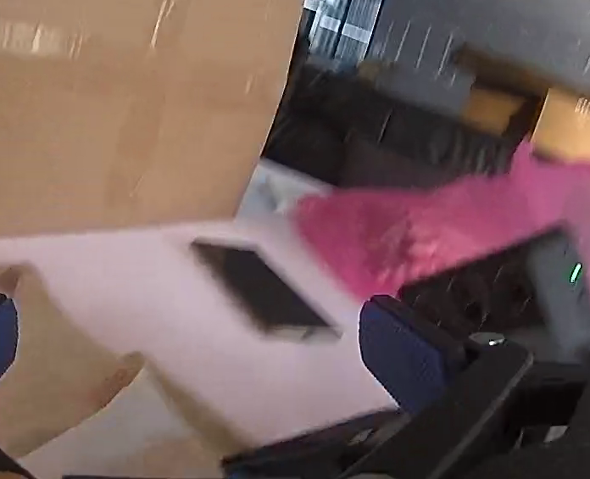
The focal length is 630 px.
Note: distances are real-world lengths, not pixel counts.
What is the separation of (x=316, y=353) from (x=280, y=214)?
0.348 m

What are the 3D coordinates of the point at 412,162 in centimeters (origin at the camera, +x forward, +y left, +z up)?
(207.9, -39.1, 24.6)

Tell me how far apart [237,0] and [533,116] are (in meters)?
2.121

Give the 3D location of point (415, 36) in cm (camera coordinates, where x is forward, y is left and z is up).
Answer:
(509.3, -104.7, 165.1)

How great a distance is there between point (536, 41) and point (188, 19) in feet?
16.768

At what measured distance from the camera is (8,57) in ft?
1.225

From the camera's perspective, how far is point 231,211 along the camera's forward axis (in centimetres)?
69.1

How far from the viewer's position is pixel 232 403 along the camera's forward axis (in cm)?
35.9

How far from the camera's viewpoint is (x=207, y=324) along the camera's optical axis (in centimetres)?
44.5

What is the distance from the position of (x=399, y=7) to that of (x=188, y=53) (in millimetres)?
5035

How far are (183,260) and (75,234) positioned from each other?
95 millimetres

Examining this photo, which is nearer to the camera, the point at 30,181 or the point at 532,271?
the point at 532,271

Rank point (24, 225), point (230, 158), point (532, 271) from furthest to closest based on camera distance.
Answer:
point (230, 158) > point (24, 225) > point (532, 271)

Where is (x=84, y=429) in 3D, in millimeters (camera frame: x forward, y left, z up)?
(255, 87, -83)

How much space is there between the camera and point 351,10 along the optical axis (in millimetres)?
5181

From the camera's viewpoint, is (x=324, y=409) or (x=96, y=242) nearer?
(x=324, y=409)

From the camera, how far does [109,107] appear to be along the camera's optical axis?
0.473 metres

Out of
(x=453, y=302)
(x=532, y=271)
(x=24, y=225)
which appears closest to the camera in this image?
(x=532, y=271)

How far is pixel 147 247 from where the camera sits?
0.539 m

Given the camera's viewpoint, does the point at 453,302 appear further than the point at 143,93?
No

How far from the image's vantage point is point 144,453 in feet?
0.860

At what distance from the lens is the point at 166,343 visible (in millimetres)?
398

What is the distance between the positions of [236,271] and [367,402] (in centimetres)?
18.2
